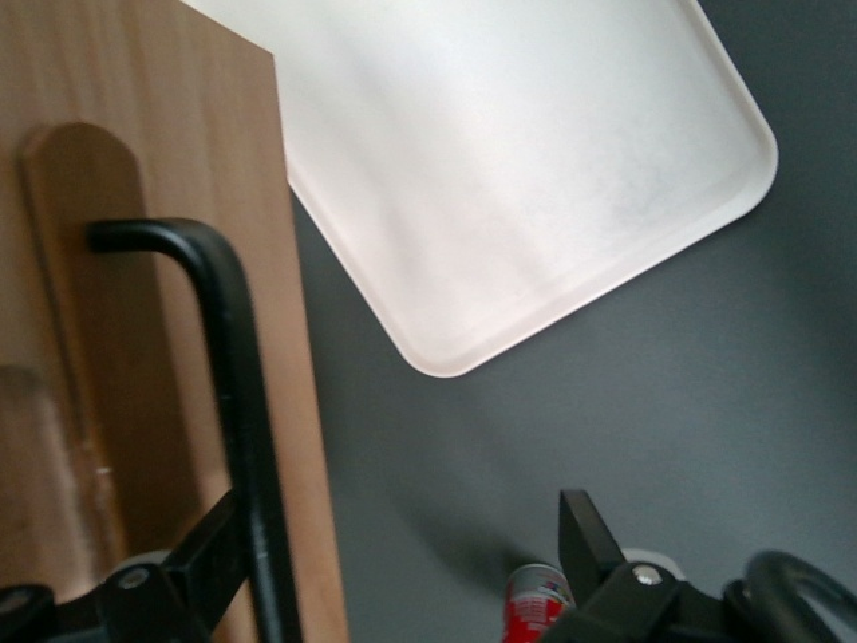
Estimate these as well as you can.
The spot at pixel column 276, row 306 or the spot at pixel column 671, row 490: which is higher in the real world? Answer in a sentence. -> It's the spot at pixel column 276, row 306.
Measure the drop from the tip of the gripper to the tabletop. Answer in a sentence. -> The tips are 22.3 cm up.
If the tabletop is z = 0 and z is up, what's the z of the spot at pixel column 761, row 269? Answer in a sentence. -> It's 0.0 cm up.
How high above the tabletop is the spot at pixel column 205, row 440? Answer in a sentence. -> Its height is 22.5 cm.
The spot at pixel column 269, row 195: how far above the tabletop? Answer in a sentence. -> Its height is 15.9 cm.
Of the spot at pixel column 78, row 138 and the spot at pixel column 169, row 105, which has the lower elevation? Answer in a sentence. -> The spot at pixel column 169, row 105 is lower.
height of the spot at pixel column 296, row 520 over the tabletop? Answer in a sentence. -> Its height is 19.2 cm.
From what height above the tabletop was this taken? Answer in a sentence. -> It's 35.4 cm up.
